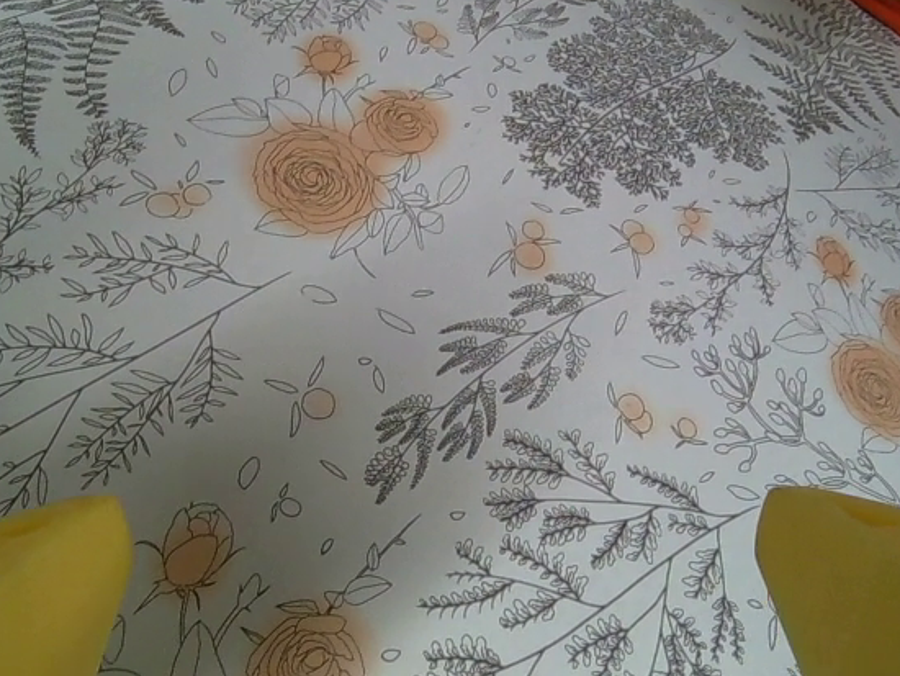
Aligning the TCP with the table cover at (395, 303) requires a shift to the left.
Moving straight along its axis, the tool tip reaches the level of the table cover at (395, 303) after 106 millimetres.
